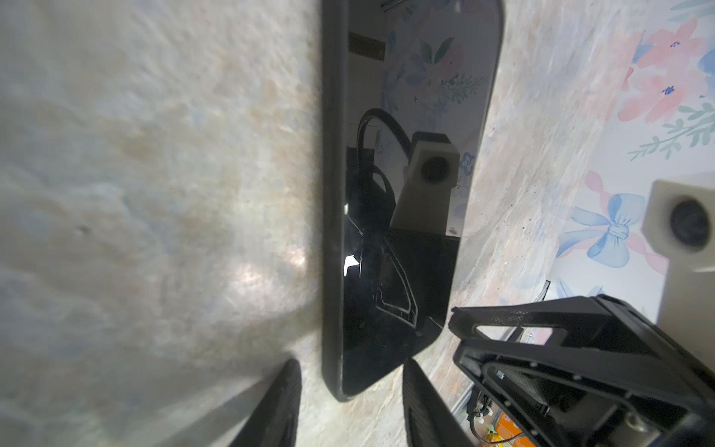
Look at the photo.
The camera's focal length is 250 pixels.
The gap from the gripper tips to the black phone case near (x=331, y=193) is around six centimetres.
